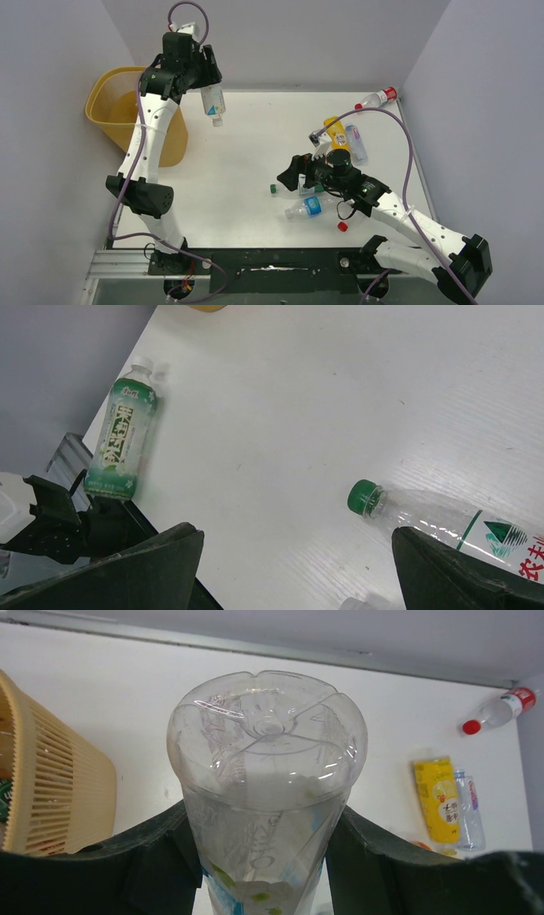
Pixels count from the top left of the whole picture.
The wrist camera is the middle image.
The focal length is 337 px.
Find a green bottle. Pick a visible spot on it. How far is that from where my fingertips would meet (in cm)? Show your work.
Where the fingertips would meet: at (295, 531), depth ≈ 14.9 cm
Green bottle: at (121, 433), depth ≈ 48.2 cm
Ahead = object depth − fingertip depth = 48.2 − 14.9 = 33.3 cm
Right of the fingertips ≈ -25.6 cm
Down from the fingertips ≈ -10.0 cm
Distance = √(ahead² + right² + down²) = √(33.3² + (-25.6)² + (-10.0)²) = 43.2 cm
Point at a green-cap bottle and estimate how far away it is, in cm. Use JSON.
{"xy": [480, 538], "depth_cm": 23.0}
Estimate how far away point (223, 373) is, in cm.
48.0
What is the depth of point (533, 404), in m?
0.285
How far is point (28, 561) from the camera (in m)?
0.630
